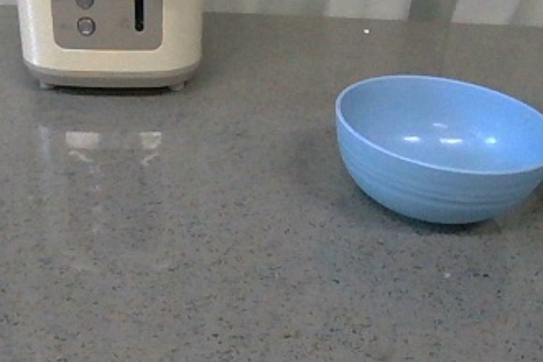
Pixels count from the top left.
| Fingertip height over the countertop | 5.7in |
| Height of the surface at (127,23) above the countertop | 2.6in |
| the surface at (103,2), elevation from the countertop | 3.2in |
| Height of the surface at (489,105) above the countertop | 2.0in |
